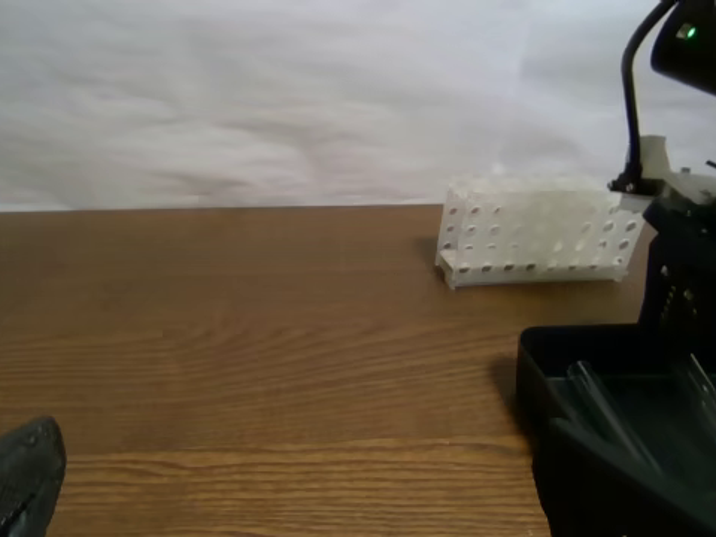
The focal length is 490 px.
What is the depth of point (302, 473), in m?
0.290
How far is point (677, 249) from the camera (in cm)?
27.4
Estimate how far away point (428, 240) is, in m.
0.553
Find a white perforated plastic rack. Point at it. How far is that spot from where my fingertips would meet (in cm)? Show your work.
Where the fingertips would meet: at (296, 448), depth ≈ 9.6 cm
White perforated plastic rack: at (533, 228), depth ≈ 44.8 cm
Ahead = object depth − fingertip depth = 44.8 − 9.6 = 35.2 cm
Right of the fingertips ≈ 22.1 cm
Down from the fingertips ≈ -7.4 cm
Total distance = √(ahead² + right² + down²) = √(35.2² + 22.1² + (-7.4)²) = 42.2 cm
